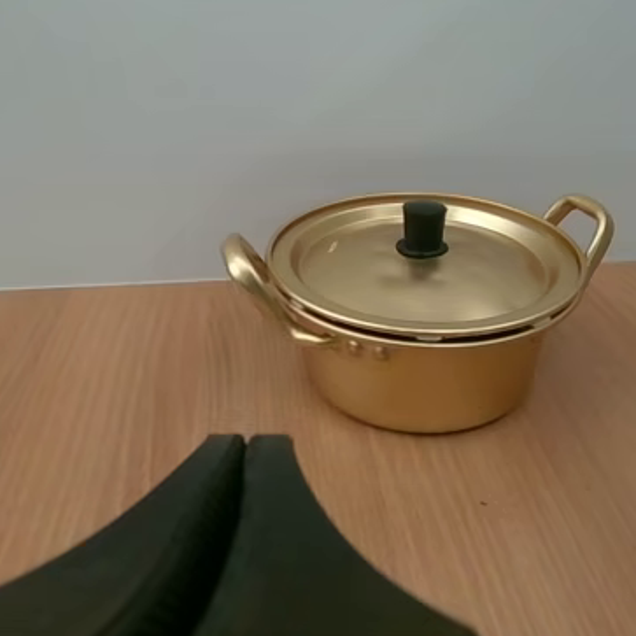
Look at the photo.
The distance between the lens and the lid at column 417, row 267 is 35.5 cm.
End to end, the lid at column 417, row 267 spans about 16.4 cm.
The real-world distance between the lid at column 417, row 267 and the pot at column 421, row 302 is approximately 3.2 cm.
